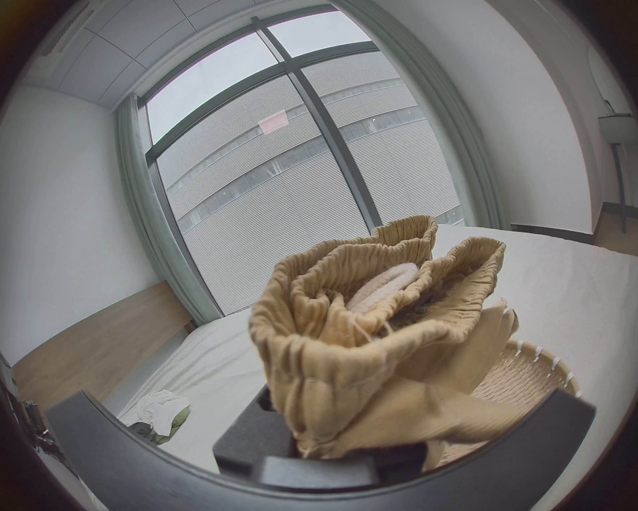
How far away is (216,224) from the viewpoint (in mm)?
1196

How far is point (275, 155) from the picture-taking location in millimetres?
1107

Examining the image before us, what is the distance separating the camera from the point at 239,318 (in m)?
0.999

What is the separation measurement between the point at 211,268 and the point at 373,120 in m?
1.624

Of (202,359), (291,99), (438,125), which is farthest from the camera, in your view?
(291,99)

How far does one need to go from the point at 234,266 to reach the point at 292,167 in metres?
0.848

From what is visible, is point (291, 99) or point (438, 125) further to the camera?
point (291, 99)

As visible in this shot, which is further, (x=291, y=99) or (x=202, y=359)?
(x=291, y=99)

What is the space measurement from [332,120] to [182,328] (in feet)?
6.077

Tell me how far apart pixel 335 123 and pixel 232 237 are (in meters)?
1.071

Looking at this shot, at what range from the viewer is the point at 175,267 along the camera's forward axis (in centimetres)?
107.4

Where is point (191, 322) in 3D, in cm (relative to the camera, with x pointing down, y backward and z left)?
(55.4, -119.4, 106.7)

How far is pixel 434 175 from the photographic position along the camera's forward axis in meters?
1.005

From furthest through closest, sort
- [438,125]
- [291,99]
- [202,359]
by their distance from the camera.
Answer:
[291,99]
[438,125]
[202,359]

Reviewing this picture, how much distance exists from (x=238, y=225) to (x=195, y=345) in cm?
86.1

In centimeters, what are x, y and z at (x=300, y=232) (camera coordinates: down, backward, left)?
(-16.4, -120.3, 12.6)

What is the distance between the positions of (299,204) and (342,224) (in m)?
0.331

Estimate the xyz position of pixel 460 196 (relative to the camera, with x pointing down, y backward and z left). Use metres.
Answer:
(-0.416, -0.963, -0.998)

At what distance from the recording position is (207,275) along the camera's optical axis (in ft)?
4.133

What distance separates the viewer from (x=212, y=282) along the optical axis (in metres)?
1.265

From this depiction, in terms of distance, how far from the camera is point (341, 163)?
1.061 metres

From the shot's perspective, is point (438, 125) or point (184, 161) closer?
point (438, 125)

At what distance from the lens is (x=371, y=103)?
933 mm
